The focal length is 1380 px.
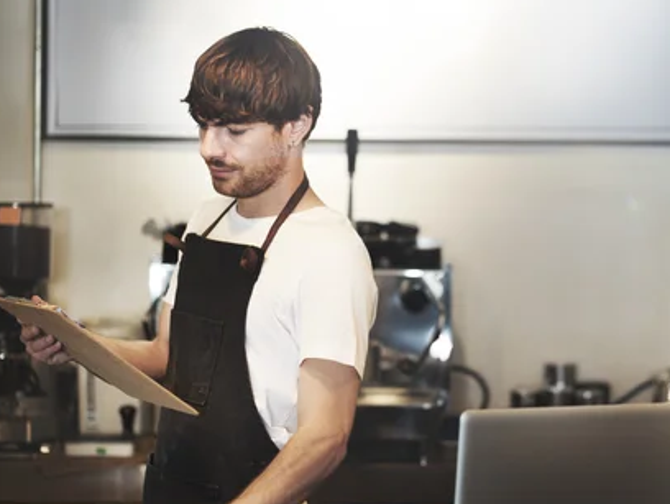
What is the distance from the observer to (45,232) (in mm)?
4175

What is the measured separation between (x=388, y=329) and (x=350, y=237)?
1302 mm

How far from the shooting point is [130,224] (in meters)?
4.39

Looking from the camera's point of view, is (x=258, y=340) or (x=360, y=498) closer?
(x=258, y=340)

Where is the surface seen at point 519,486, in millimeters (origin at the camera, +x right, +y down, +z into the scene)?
(264, 336, 1956)

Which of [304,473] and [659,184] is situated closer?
[304,473]

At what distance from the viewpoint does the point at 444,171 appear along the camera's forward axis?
4.36 m

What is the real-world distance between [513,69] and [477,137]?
241 mm

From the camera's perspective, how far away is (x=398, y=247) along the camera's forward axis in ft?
13.1

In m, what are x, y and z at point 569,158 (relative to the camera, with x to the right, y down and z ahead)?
(0.75, -0.30, 4.39)

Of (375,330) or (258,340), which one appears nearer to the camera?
(258,340)

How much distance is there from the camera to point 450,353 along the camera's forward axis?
397cm

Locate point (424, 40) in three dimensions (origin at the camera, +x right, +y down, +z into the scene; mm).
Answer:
(283, -669, 4351)

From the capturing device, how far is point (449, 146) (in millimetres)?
4357

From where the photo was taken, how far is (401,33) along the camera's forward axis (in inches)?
172

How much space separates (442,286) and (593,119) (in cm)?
84

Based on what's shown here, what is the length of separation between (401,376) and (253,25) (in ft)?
4.00

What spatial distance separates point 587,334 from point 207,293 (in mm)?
1948

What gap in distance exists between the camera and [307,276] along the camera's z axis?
8.69 ft

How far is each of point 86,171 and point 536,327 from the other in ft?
4.97

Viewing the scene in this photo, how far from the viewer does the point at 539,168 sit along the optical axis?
4.38m
